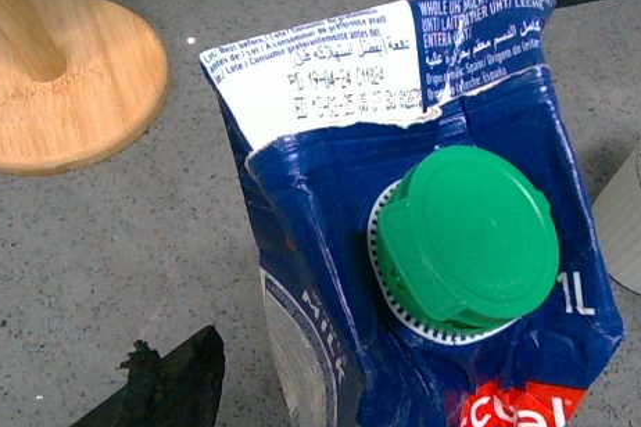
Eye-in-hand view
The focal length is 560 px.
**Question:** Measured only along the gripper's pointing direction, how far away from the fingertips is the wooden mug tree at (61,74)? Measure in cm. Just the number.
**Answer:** 25.2

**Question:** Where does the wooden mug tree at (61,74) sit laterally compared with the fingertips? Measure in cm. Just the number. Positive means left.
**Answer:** 20.6

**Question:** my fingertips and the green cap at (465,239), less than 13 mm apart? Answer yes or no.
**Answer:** No

